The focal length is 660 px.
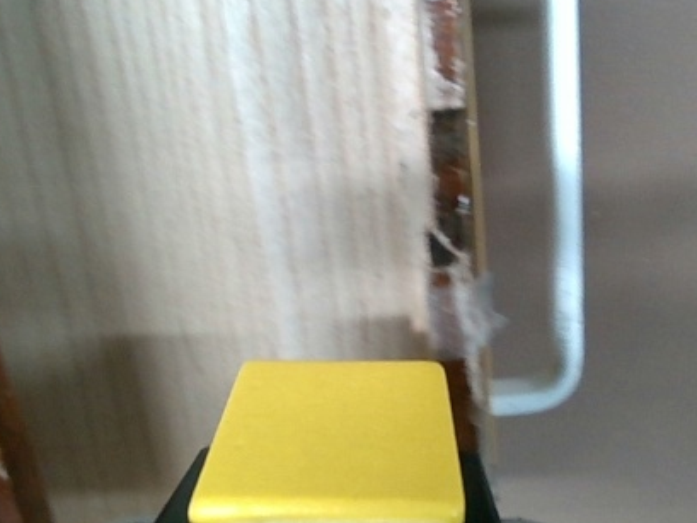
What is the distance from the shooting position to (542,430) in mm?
390

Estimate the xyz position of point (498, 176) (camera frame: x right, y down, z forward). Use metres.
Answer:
(0.080, -0.046, 0.347)

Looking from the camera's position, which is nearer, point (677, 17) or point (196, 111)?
point (196, 111)

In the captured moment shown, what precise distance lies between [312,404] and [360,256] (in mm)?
94

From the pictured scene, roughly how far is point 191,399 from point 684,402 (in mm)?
280

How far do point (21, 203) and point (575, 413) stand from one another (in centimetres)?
30.9

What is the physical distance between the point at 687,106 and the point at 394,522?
290 millimetres

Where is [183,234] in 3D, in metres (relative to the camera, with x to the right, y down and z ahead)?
(-0.059, -0.010, 0.239)

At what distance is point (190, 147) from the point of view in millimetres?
228

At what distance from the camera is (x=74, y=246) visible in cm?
24.5

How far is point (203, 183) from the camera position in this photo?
232 mm

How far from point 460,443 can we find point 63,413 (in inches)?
6.40

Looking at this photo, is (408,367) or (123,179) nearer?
(408,367)

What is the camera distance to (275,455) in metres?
0.13

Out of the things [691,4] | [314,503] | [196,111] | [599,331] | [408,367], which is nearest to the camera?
[314,503]

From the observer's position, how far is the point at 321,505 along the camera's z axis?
0.12 meters

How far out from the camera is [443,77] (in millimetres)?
147

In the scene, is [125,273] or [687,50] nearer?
[125,273]

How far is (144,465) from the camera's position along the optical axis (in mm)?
270

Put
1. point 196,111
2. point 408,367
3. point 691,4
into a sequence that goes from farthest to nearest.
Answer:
point 691,4
point 196,111
point 408,367

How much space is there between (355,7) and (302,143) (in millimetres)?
47

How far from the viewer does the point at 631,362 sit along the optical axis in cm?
36.9

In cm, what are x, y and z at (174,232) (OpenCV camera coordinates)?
(-6.2, -1.0, 23.9)
